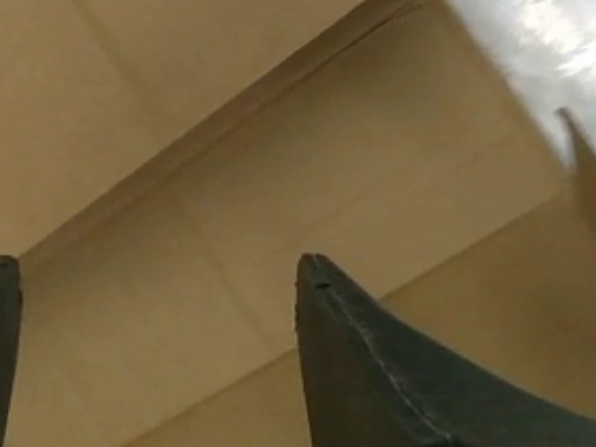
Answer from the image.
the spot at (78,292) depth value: 294 mm.
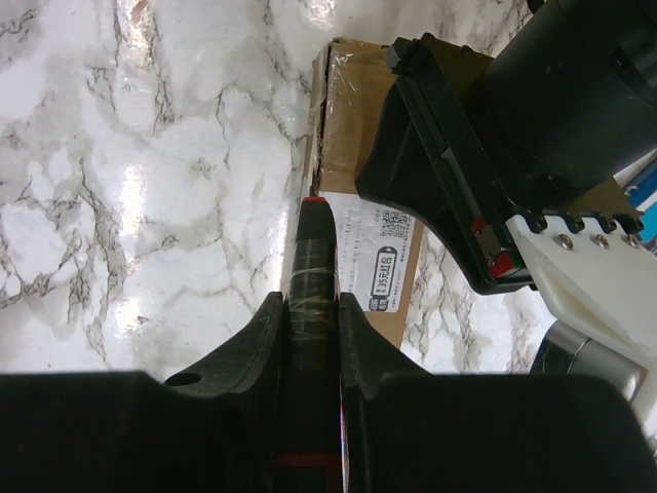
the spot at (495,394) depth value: 33 mm.
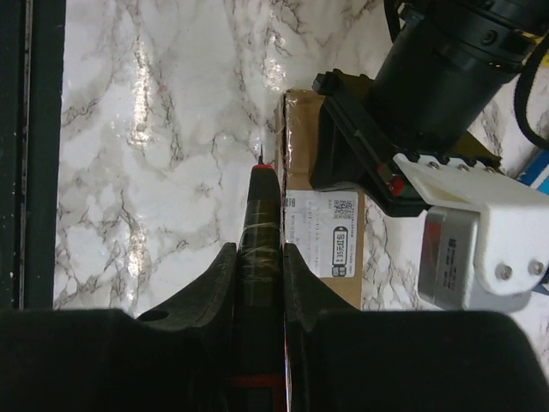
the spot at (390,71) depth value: 170 mm.
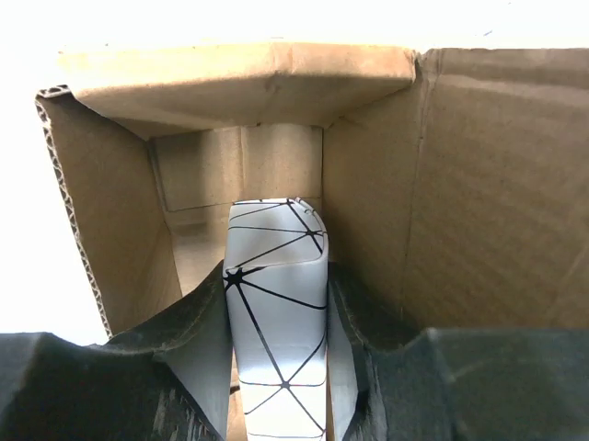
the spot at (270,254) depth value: 114 mm.
